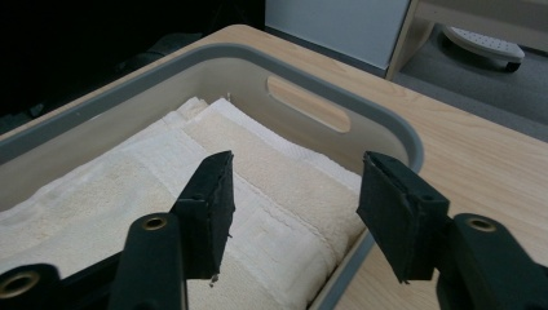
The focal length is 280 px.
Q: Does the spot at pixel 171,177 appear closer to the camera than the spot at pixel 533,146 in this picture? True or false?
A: true
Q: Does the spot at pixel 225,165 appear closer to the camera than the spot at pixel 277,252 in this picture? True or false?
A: true
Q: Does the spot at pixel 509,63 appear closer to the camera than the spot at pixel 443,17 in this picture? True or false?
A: false
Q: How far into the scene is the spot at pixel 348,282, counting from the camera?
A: 4.4 inches
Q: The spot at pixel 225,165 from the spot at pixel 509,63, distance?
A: 71.6 inches
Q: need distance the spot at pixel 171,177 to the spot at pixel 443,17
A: 49.1 inches
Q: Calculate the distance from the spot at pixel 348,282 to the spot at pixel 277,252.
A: 2.1 inches
